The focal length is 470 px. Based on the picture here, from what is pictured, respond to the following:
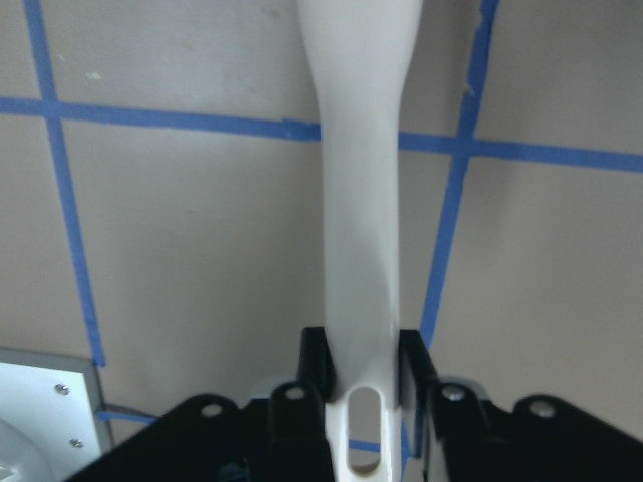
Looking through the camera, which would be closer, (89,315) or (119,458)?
(119,458)

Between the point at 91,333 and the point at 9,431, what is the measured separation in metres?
0.131

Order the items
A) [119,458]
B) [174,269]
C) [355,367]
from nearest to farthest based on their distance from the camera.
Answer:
[119,458] < [355,367] < [174,269]

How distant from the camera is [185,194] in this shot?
29.0cm

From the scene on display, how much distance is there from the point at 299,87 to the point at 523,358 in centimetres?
22.9

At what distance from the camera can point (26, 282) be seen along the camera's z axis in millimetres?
331

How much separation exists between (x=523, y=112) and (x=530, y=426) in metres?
0.195

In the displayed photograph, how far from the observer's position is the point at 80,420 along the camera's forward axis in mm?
374

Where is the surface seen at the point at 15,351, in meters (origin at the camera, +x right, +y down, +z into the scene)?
(-0.242, 0.086, 0.360)

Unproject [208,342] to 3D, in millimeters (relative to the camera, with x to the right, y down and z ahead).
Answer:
(-87, 74, 339)

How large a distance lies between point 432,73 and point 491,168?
0.063 metres

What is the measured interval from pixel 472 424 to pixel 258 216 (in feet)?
0.702

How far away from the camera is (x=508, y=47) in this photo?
0.238 meters

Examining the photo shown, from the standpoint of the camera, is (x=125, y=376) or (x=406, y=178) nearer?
(x=406, y=178)

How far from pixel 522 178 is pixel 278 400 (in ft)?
0.702

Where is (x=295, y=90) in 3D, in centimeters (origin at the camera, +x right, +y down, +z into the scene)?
(-1.8, -8.2, 25.8)

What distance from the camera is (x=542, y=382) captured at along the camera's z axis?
0.325 m

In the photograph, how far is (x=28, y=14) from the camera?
253 millimetres

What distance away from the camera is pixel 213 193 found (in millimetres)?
288

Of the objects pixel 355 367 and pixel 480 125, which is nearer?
pixel 355 367

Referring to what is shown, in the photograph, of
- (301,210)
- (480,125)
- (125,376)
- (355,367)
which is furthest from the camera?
(125,376)

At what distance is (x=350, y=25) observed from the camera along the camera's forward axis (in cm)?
13.8

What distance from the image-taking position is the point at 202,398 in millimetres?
104
